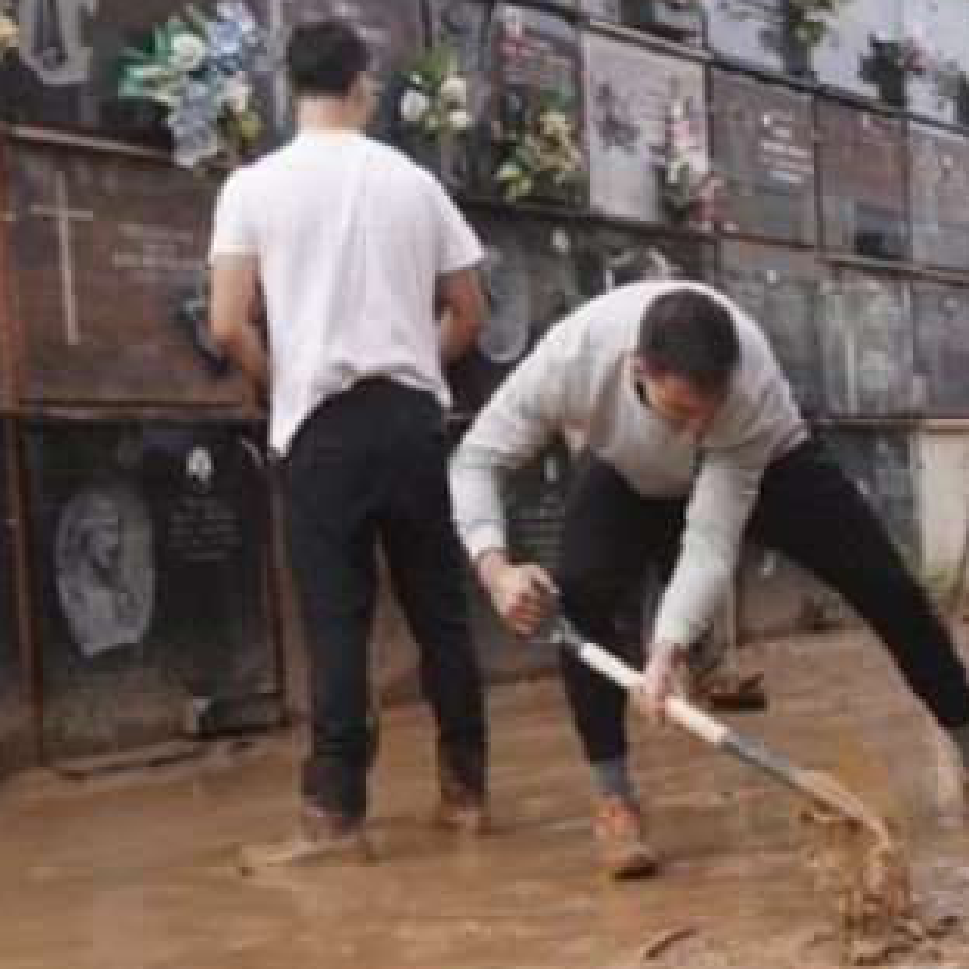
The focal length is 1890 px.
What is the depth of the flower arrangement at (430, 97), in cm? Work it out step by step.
Edge pixels: (435, 49), (435, 134)
Physical size: about 31.7 cm
Apparent size = 134 - 49 = 85 px
Depth = focal length * physical size / apparent size = 1890 * 31.7 / 85 = 704.9 cm
